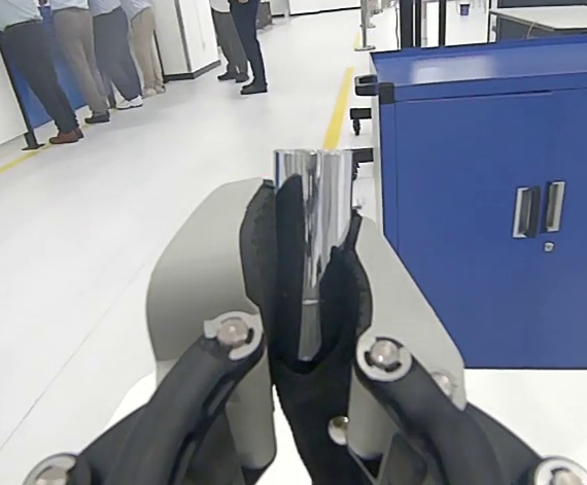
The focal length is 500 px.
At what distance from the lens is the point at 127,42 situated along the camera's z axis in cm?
484.9

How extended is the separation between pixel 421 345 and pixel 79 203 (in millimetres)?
3095

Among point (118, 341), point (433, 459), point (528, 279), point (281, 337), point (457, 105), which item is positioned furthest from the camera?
point (118, 341)

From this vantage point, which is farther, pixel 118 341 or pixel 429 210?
pixel 118 341

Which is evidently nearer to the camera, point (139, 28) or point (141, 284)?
point (141, 284)

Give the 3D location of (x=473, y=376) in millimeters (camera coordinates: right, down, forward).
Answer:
(184, 137, 496)

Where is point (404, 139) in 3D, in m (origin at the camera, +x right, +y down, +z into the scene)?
(0.215, -0.200, 0.947)

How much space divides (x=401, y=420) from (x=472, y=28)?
5.453m

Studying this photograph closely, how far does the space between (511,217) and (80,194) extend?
2694 mm

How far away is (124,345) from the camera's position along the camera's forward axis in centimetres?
162.9

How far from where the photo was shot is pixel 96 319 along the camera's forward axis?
1.792 metres

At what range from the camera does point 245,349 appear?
0.276 ft

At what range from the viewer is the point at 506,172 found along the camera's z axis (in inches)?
37.34

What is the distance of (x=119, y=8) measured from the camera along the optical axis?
4651mm

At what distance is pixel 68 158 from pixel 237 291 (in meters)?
4.138

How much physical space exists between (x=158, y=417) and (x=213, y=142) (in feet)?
12.148

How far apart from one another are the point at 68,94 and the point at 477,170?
452.4cm

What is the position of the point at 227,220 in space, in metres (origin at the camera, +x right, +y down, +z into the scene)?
(-0.015, -0.005, 0.109)

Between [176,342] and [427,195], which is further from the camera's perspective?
[427,195]

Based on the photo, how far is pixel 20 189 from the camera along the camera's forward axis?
10.661 ft

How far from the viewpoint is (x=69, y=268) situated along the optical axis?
7.105 feet

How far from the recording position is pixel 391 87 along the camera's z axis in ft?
2.977

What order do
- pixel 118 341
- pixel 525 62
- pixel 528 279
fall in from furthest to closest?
1. pixel 118 341
2. pixel 528 279
3. pixel 525 62
